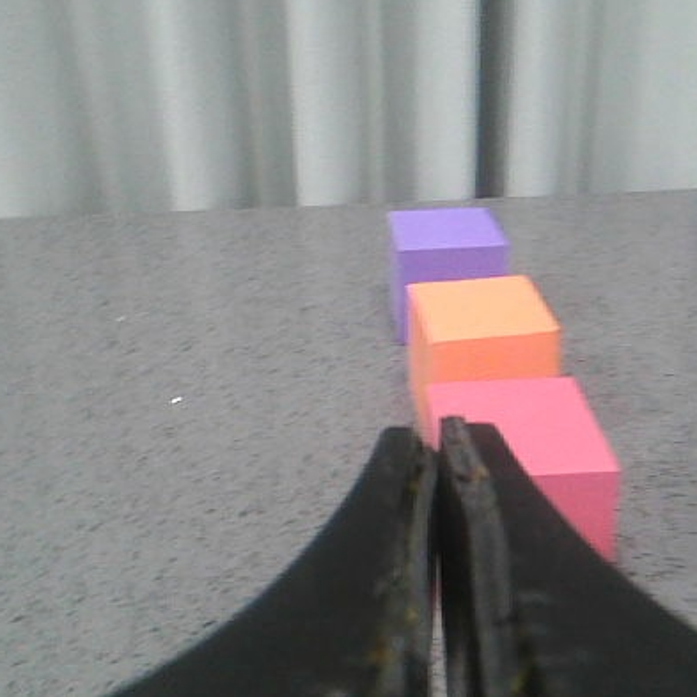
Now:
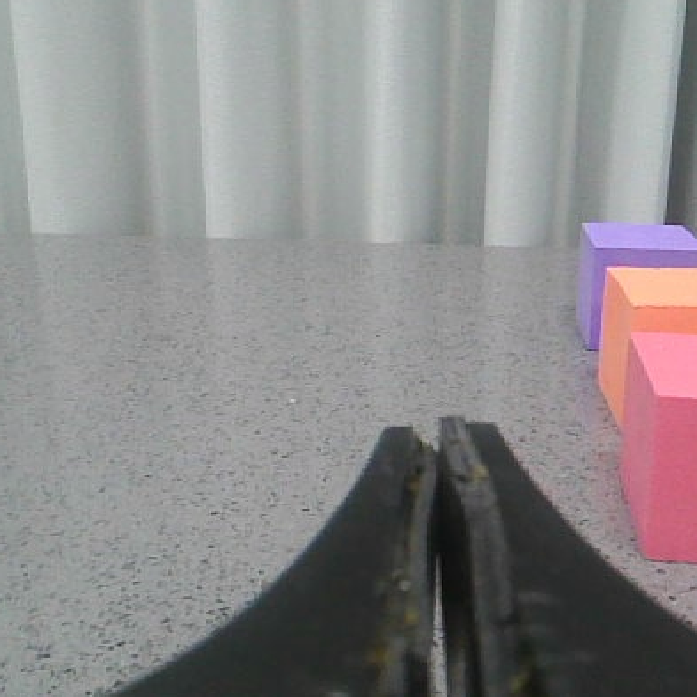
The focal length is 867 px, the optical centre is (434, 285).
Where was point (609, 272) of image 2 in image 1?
[411, 291]
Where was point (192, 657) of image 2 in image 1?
on the gripper
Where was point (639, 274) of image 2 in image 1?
[439, 292]
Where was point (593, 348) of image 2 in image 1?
[404, 349]
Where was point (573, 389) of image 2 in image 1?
[386, 400]
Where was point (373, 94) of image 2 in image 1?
[160, 56]
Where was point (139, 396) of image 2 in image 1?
out of view
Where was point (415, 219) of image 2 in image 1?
[223, 182]
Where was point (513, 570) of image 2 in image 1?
on the gripper
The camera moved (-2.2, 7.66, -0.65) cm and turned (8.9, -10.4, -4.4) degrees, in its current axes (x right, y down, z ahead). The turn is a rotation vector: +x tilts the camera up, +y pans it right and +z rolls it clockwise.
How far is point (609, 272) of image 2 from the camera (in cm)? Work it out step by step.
Same point in image 1: (411, 291)
Lens distortion: small
Corrected for the turn = (411, 291) rotated by (-8.9, 10.4, 4.4) degrees = (565, 432)
Parallax in y = 432 − 272 = 160 px
Pixels from centre = 432 − 285 = 147 px
Depth = (focal length × move down − pixels from centre × move ahead) / parallax = (867 × 7.66 − 147 × (-0.65)) / 160 = (6641.22 − (-95.55)) / 160 = 6736.77 / 160 = 42.1 cm
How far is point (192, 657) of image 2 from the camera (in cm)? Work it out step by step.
Same point in image 1: it moves with the camera, so can't triangulate
Depth ≈ 6.5 cm
